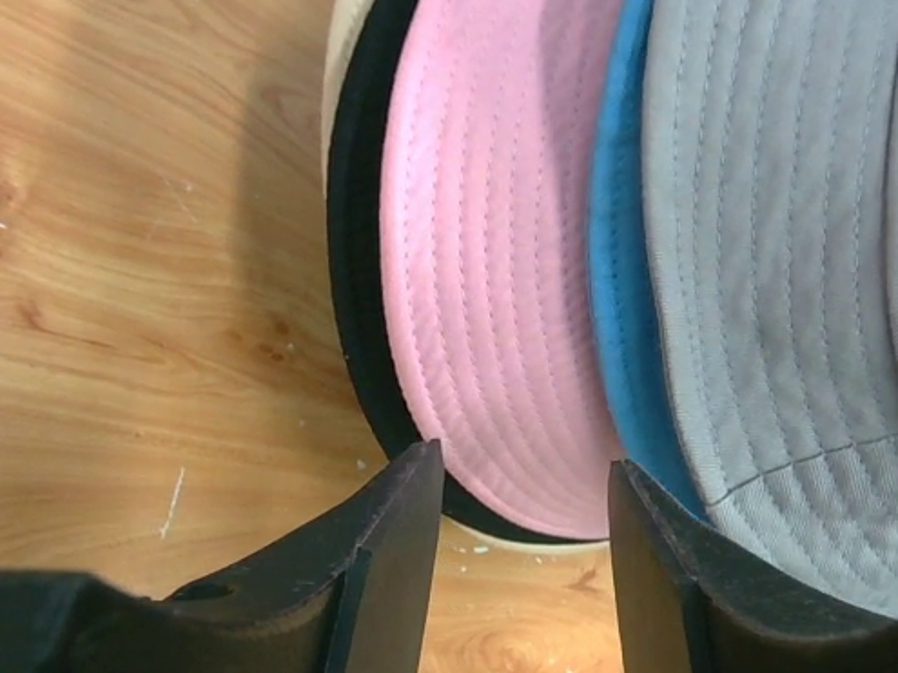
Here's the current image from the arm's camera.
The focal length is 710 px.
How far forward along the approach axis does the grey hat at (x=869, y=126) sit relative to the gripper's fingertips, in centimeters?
4.9 centimeters.
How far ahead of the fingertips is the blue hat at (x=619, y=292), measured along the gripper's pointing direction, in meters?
0.035 meters.
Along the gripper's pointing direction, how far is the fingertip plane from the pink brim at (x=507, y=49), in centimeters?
7.8 centimeters.
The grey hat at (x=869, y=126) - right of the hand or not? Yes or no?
Yes.
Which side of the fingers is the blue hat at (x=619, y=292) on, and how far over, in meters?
Right 0.020 meters.
